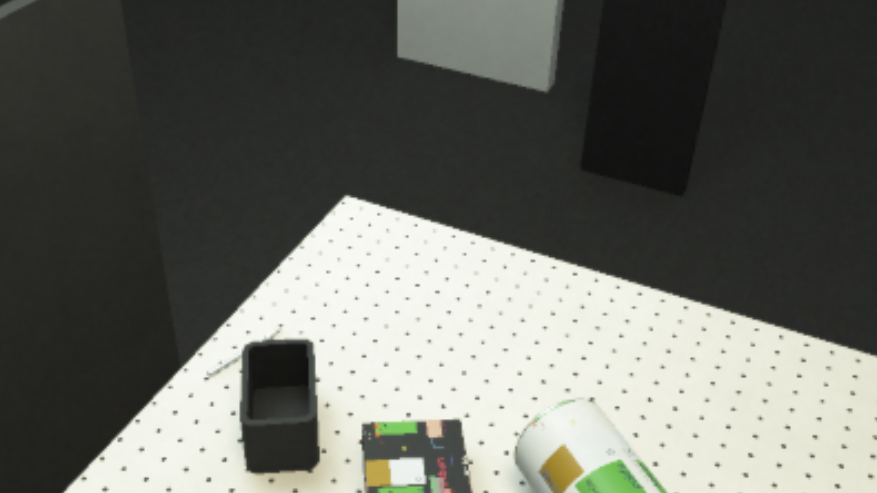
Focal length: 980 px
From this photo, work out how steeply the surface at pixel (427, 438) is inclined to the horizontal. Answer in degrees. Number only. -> 0
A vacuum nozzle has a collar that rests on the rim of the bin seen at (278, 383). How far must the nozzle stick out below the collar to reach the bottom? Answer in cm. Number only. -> 4.8
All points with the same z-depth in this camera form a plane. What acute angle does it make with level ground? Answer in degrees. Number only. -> 52
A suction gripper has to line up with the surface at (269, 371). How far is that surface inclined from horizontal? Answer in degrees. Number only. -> 90
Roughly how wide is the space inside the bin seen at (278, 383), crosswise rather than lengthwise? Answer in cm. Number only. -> 4.6
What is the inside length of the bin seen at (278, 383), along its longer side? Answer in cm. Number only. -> 7.7
